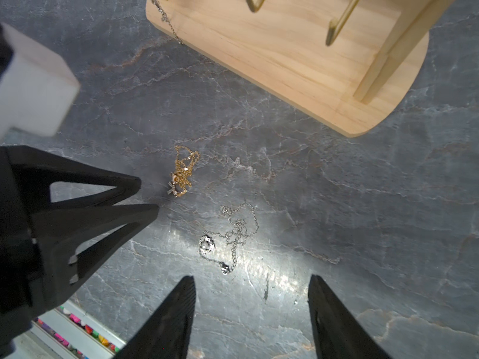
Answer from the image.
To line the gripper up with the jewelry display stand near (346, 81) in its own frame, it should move 0.072 meters right and 0.079 meters up.
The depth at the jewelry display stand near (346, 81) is 0.151 meters.
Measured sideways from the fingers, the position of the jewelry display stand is 0.072 meters right.
